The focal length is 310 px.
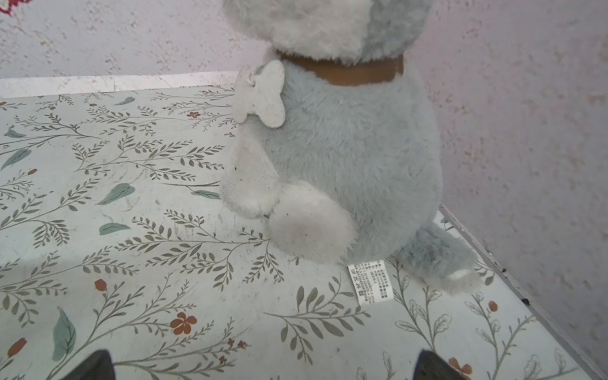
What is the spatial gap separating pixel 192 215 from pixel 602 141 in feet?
0.98

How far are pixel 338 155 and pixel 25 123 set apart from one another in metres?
0.38

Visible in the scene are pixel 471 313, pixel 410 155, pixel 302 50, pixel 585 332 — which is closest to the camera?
pixel 302 50

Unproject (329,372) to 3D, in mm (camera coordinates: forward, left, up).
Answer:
(176, -13, -96)

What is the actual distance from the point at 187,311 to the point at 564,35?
0.32 meters

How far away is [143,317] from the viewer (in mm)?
177

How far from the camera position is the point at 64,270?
191mm

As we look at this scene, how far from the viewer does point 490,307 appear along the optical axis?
0.23 meters

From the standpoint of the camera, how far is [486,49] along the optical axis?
307 millimetres

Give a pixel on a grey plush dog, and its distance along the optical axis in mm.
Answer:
[343, 116], 172 mm

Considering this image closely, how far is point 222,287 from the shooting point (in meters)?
0.20

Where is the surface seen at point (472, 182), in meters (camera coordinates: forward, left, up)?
(0.335, -0.165, 0.006)

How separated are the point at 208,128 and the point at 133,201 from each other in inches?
5.45

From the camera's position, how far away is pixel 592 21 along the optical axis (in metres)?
0.24

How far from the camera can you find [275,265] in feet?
0.72

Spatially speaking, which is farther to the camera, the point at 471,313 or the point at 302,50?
the point at 471,313

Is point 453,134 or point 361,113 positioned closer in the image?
point 361,113

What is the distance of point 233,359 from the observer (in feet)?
0.56
